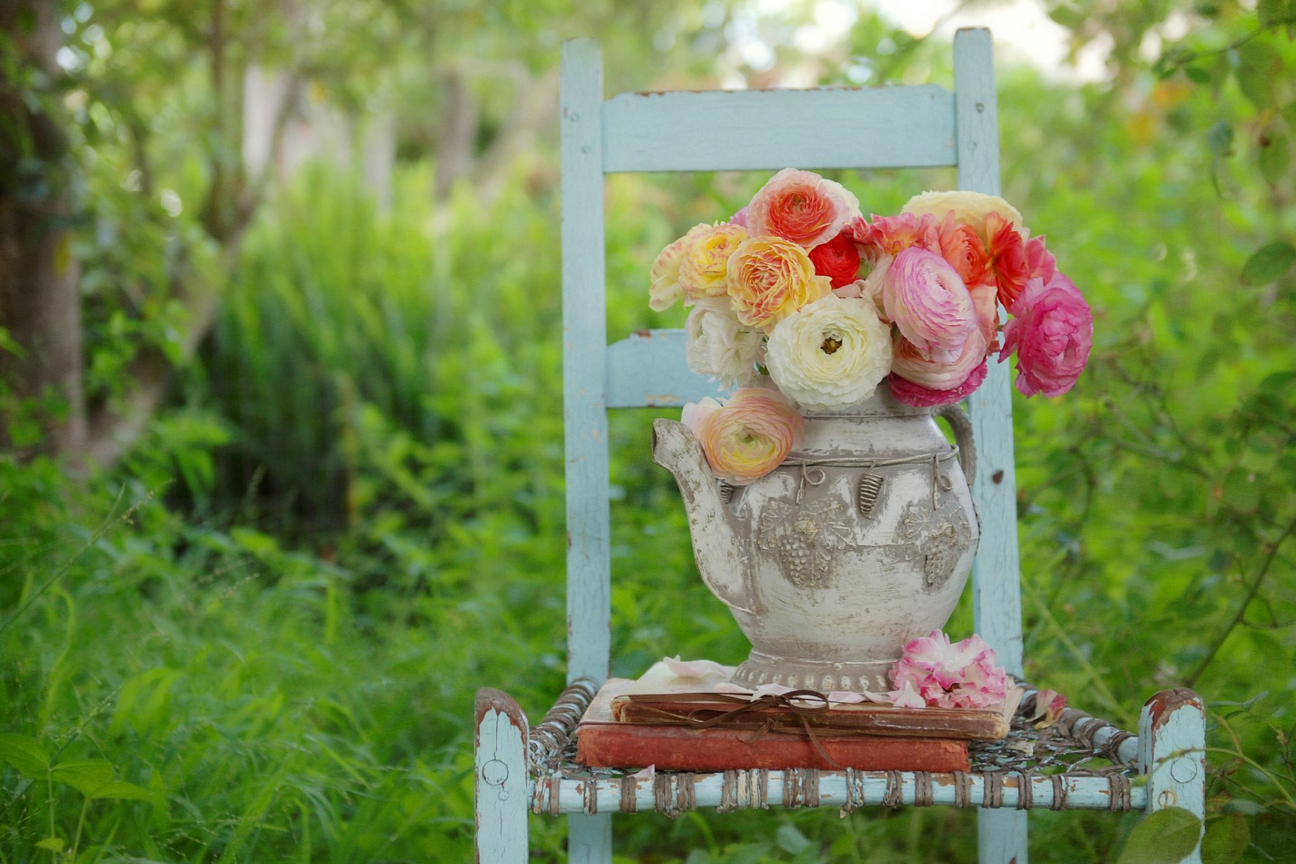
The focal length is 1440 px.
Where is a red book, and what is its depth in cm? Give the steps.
Position in the image: (748, 745)
Edges: (577, 737), (966, 761)
Size in pixels = √((966 - 577)² + (761 - 737)²) = 390 px
Physical size ≈ 22.8 cm
Depth = focal length × physical size / size in pixels = 1440 × 22.8 / 390 = 84.2 cm
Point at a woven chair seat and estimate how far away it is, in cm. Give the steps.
Position in the image: (989, 784)
Edges: (533, 779), (1134, 768)
Size in pixels = √((1134 - 533)² + (779 - 768)²) = 601 px
Physical size ≈ 34.5 cm
Depth = focal length × physical size / size in pixels = 1440 × 34.5 / 601 = 82.7 cm
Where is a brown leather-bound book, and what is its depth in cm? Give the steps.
Position in the image: (825, 718)
Edges: (611, 706), (1007, 721)
Size in pixels = √((1007 - 611)² + (721 - 706)²) = 396 px
Physical size ≈ 23.4 cm
Depth = focal length × physical size / size in pixels = 1440 × 23.4 / 396 = 85.1 cm
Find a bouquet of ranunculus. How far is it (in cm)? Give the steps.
Position in the image: (859, 308)
Edges: (653, 308), (1073, 289)
Size in pixels = √((1073 - 653)² + (308 - 289)²) = 420 px
Physical size ≈ 25.8 cm
Depth = focal length × physical size / size in pixels = 1440 × 25.8 / 420 = 88.5 cm
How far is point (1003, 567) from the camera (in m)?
1.100
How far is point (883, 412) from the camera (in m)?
0.922
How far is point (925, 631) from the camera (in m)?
0.928
